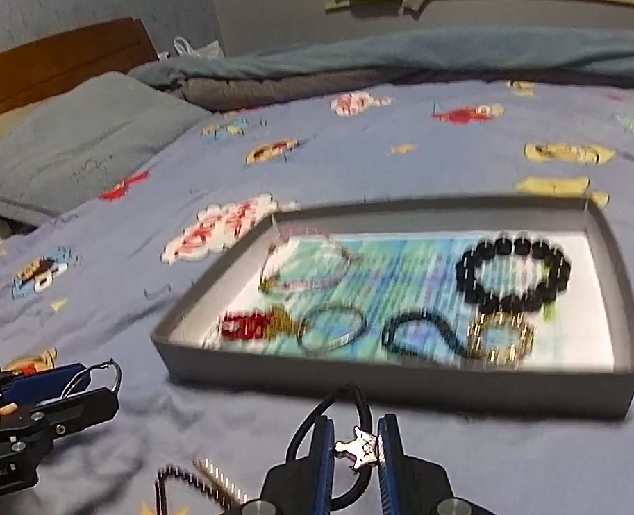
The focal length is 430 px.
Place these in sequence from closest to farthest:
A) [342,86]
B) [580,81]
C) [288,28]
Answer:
1. [580,81]
2. [342,86]
3. [288,28]

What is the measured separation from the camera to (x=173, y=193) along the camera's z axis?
0.670 m

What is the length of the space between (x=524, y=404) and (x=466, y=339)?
6.8 cm

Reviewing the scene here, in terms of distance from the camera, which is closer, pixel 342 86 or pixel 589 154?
pixel 589 154

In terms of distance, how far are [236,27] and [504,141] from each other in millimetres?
2211

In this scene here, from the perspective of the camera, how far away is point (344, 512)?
0.534ft

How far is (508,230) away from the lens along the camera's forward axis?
1.064 ft

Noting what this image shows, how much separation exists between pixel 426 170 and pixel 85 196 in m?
0.642

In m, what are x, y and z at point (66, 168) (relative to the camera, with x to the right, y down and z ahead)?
(-0.548, -0.215, 0.810)

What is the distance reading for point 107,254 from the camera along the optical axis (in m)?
0.520

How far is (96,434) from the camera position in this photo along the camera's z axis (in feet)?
0.830

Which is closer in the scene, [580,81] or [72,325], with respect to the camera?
[72,325]

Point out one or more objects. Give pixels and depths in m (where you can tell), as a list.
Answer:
- pink chain (302,268)
- black bead bracelet (517,275)
- pillow (80,150): 0.885 m
- silver star charm (361,450): 0.114 m

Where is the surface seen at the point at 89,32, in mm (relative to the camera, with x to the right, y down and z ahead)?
(-912, -937, 1370)

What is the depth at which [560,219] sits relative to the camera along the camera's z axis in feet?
0.989

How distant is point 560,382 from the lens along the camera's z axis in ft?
0.526

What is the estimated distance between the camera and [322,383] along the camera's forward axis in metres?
0.219

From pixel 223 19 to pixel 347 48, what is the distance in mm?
1537
